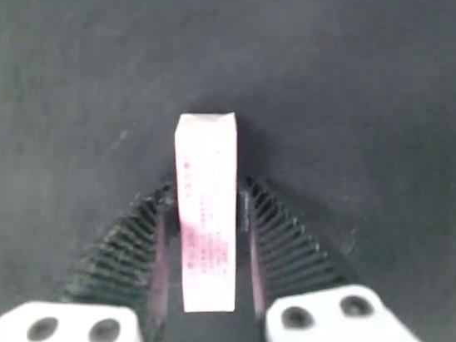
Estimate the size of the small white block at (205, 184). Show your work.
Physical size ≈ 6.6 cm
Endpoints: (205, 114), (205, 311)
Apparent size = 311 - 114 = 197 px
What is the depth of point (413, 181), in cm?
13.4
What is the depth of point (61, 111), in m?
0.11
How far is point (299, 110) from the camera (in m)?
0.12
